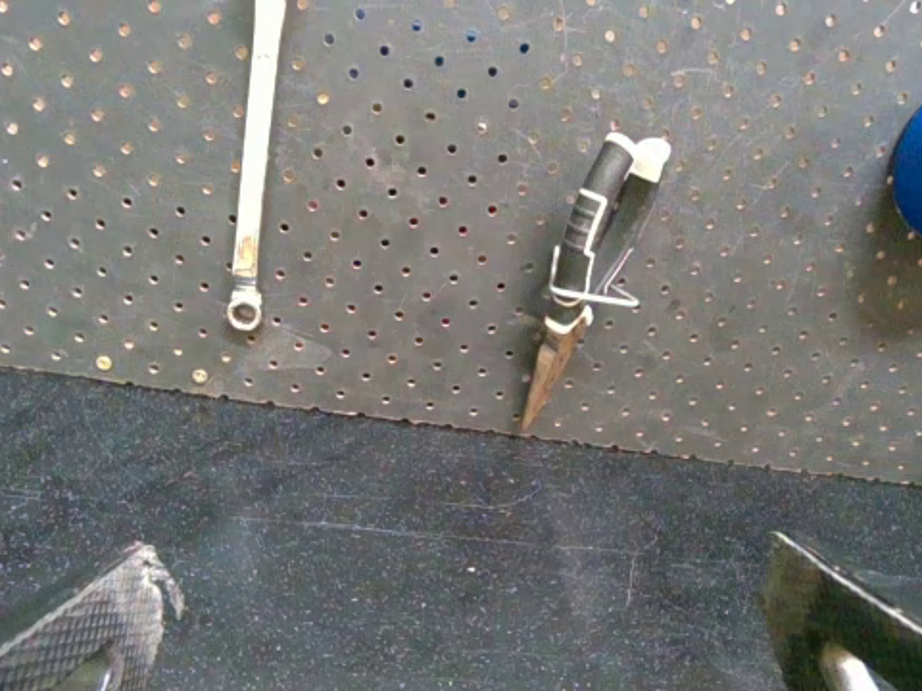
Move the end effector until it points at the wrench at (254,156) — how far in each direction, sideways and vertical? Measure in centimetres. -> Left: 11.1 centimetres, then up: 2.1 centimetres
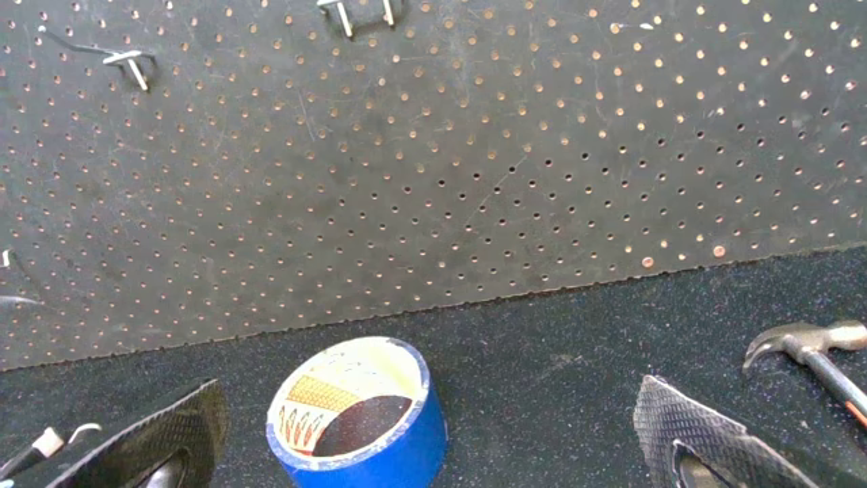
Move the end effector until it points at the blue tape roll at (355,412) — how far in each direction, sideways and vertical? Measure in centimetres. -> Left: 5.3 centimetres, then down: 16.1 centimetres
